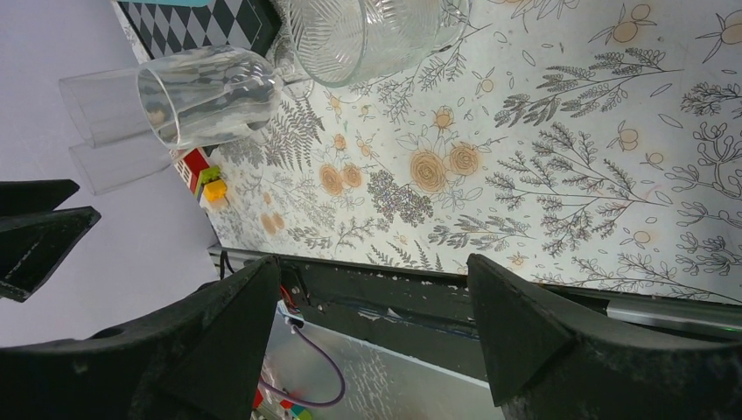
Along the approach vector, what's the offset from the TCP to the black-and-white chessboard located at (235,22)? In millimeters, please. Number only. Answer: 355
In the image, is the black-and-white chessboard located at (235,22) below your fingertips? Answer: No.
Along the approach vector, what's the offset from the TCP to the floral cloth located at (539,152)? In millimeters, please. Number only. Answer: 129
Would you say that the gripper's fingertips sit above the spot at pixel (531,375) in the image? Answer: Yes.
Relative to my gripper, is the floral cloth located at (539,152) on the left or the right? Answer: right
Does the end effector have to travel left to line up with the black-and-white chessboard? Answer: Yes.
